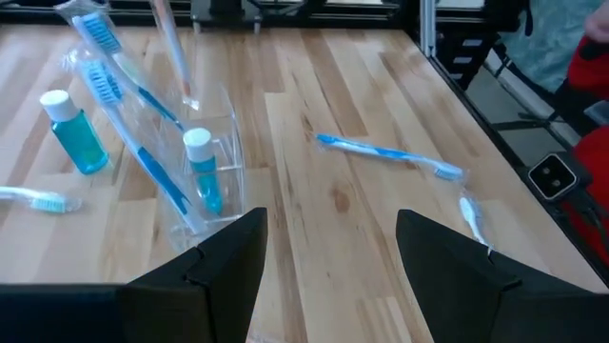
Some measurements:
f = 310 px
Looking down the gripper's axis, the fingertips are behind the small blue bottle at [70, 125] by 19.2 cm.
Looking down the gripper's axis, the fingertips are behind the blue toothbrush at [100, 81] by 11.1 cm.
The side-to-side move that centers the gripper on the small blue bottle at [70, 125] is 23.6 cm left.
